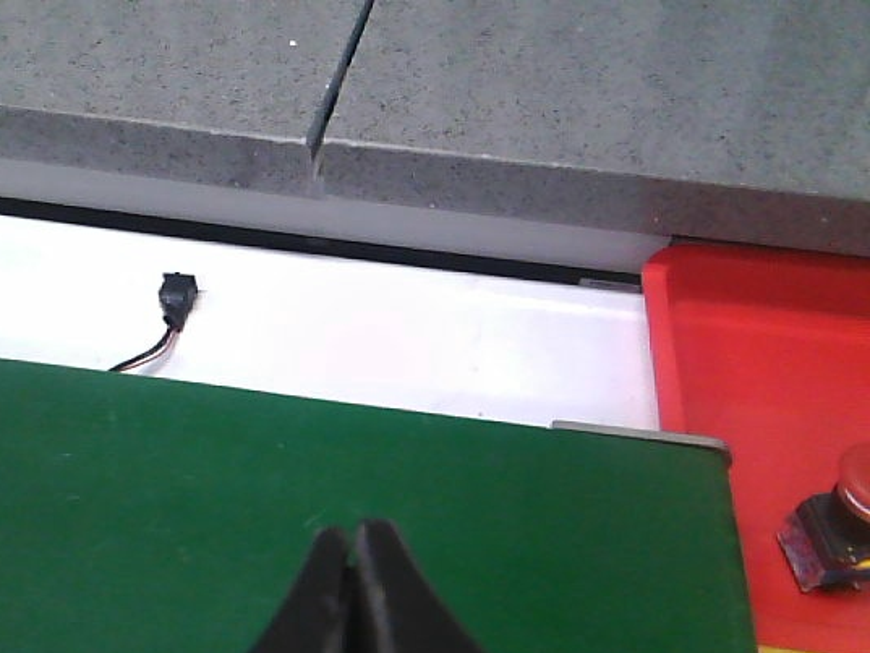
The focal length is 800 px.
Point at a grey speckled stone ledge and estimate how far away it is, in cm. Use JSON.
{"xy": [705, 120], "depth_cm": 47.7}
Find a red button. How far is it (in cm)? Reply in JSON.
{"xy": [854, 469], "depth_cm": 34.2}
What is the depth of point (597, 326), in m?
0.50
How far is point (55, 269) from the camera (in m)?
0.53
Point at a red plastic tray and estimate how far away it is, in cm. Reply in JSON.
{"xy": [760, 331], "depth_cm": 49.4}
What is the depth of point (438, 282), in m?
0.53
